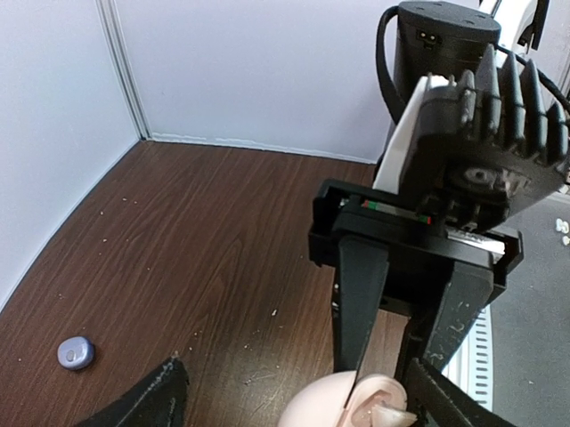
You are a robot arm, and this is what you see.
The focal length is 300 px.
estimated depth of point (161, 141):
0.72 m
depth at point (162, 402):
0.07 m
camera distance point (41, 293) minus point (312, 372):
0.08 m
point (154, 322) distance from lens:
0.39 m
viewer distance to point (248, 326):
0.38 m
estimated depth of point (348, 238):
0.11 m
